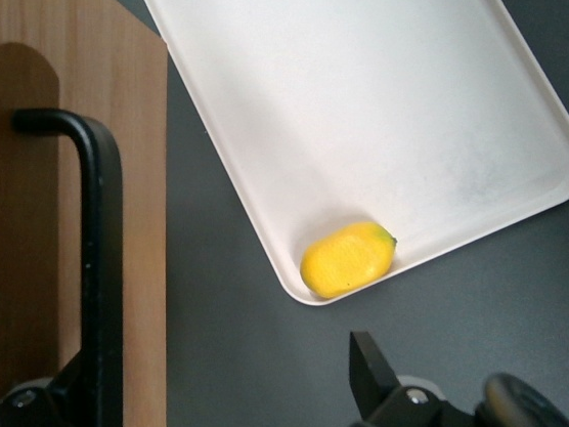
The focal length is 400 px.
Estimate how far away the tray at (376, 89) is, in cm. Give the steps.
Actual size ≈ 27.0 cm
Opposite edges: (216, 147), (504, 8)
Size in pixels = √((504 - 216)² + (147 - 8)²) = 320 px
Depth = focal length · actual size / size in pixels = 400 · 27.0 / 320 = 33.8 cm
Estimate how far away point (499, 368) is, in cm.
33.2
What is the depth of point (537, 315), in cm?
32.4
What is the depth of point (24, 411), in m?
0.093
